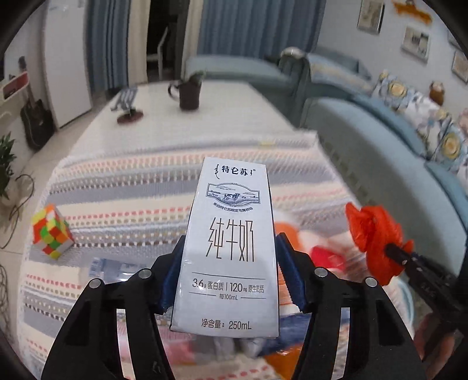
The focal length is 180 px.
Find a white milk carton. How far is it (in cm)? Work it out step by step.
Position in the image: (231, 243)
Edge pixels: (183, 242), (276, 256)
Size in pixels = √((276 − 183)² + (256 − 242)²) = 94 px
Actual size ≈ 5.4 cm
Depth = focal length × actual size / size in pixels = 180 × 5.4 / 94 = 10.3 cm
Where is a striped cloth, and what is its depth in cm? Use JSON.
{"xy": [123, 187], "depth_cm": 28.5}
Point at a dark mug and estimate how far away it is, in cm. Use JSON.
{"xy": [189, 93], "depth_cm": 49.0}
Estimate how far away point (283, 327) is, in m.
0.13
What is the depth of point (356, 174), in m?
0.72
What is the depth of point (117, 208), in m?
0.26
